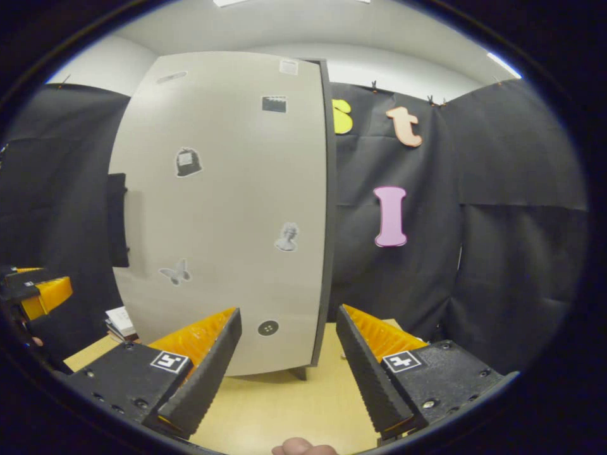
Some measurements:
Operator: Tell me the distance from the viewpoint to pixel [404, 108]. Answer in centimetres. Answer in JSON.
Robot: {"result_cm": 82.1}
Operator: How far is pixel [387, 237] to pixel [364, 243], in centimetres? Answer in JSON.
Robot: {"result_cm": 11.1}
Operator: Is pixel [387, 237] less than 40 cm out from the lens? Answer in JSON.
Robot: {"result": false}
